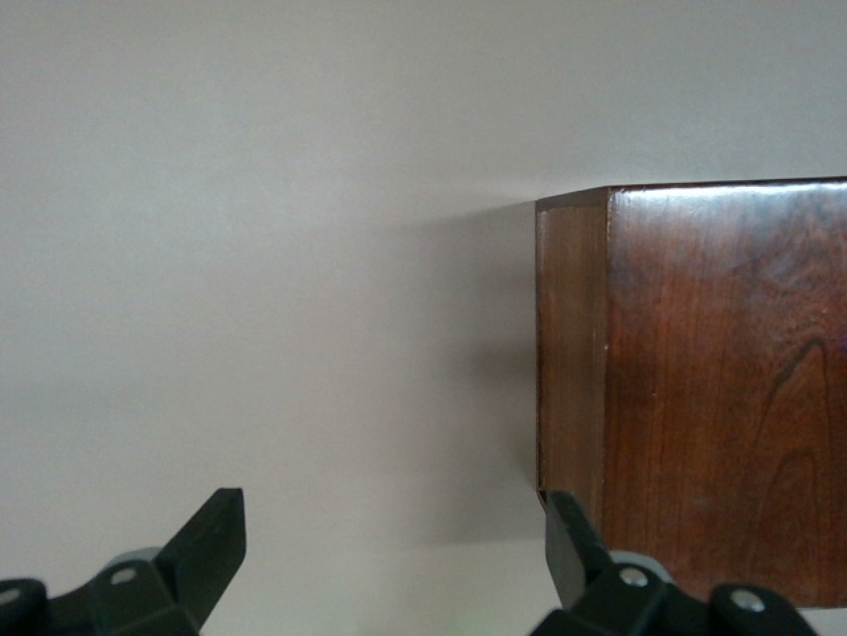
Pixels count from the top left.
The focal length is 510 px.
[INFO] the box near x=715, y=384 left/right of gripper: right
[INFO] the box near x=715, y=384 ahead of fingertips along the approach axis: 21.5 centimetres
